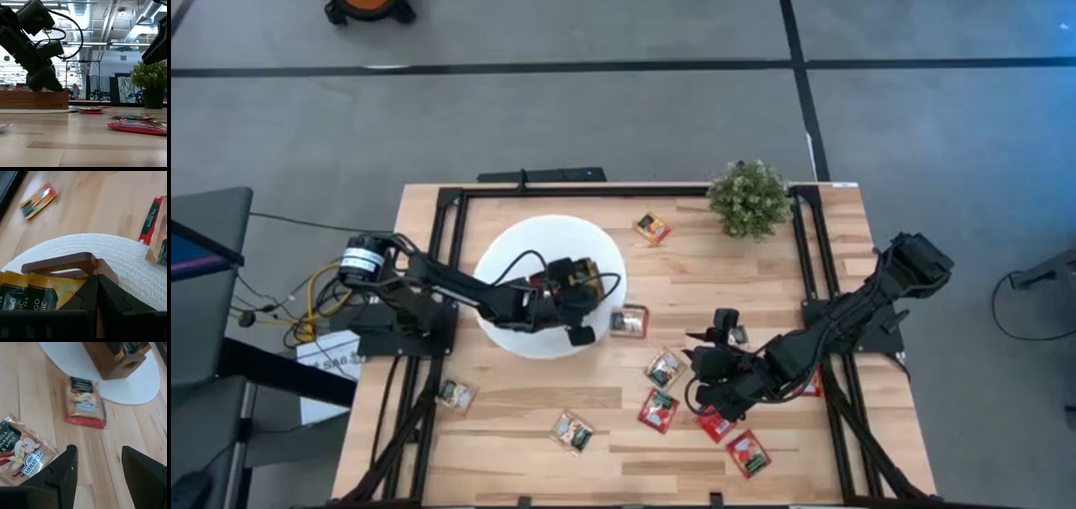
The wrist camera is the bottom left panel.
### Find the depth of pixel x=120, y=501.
9.2 inches

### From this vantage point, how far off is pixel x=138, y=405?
13.8 inches

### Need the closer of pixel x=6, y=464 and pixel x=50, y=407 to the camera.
pixel x=6, y=464

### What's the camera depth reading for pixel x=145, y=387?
15.3 inches

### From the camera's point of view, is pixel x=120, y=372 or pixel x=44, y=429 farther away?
pixel x=120, y=372

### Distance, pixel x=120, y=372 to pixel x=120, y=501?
9.4 inches

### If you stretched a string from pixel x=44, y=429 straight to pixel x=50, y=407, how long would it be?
1.5 inches

